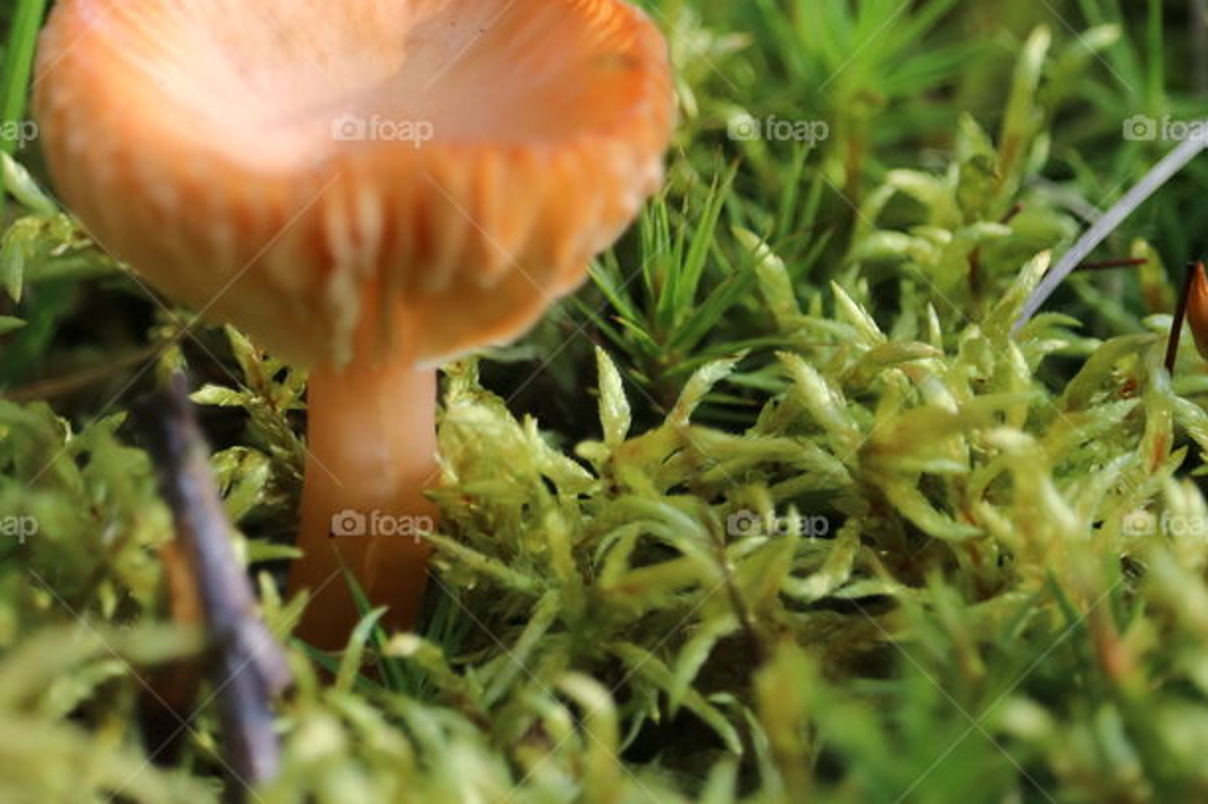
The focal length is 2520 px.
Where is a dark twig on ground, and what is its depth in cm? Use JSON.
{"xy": [220, 589], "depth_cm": 13.9}
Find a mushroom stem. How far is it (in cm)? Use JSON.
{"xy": [366, 496], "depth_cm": 15.2}
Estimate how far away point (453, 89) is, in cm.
15.3
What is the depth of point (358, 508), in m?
0.153
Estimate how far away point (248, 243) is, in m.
0.134
